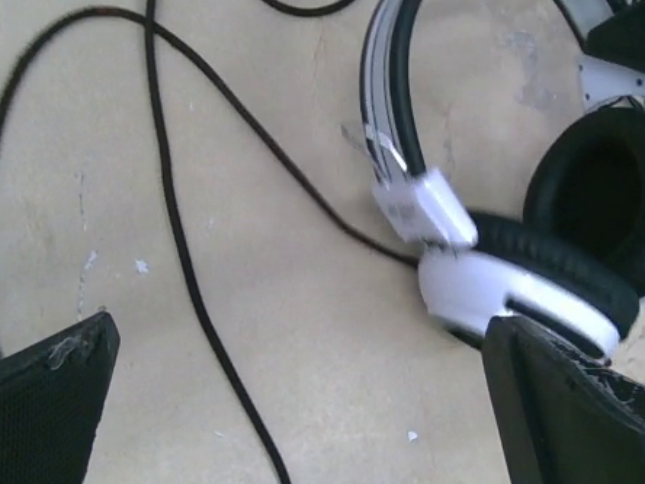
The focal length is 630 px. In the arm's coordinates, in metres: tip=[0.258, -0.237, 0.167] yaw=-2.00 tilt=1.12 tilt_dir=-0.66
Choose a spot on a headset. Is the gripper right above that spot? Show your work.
Headset: at (605, 246)
Going straight down, the gripper lands at: (180, 350)
Gap right in the picture ~ 0.181 m
Gap up in the picture ~ 0.049 m
Picture right, in the arm's axes = (cos(yaw), sin(yaw)) = (cos(-2.00), sin(-2.00)) = (-0.416, -0.909)
Picture up, in the arm's axes = (-sin(yaw), cos(yaw)) = (0.909, -0.416)
Move = gap right * picture right + gap up * picture up = 0.181 * (-0.416, -0.909) + 0.049 * (0.909, -0.416) = (-0.031, -0.185) m
New position = tip + move = (0.258, -0.237) + (-0.031, -0.185) = (0.227, -0.422) m
Distance to move = sqrt((-0.031)**2 + (-0.185)**2) = 0.188 m
Lined up (within 0.02 m)? 0.188 >= 0.02, so no
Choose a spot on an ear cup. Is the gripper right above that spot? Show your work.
Ear cup: at (616, 185)
Going straight down, the gripper lands at: (180, 350)
Gap right in the picture ~ 0.186 m
Gap up in the picture ~ 0.079 m
Picture right, in the arm's axes = (cos(yaw), sin(yaw)) = (cos(-2.00), sin(-2.00)) = (-0.416, -0.909)
Picture up, in the arm's axes = (-sin(yaw), cos(yaw)) = (0.909, -0.416)
Move = gap right * picture right + gap up * picture up = 0.186 * (-0.416, -0.909) + 0.079 * (0.909, -0.416) = (-0.006, -0.202) m
New position = tip + move = (0.258, -0.237) + (-0.006, -0.202) = (0.252, -0.439) m
Distance to move = sqrt((-0.006)**2 + (-0.202)**2) = 0.202 m
Lined up (within 0.02 m)? 0.202 >= 0.02, so no
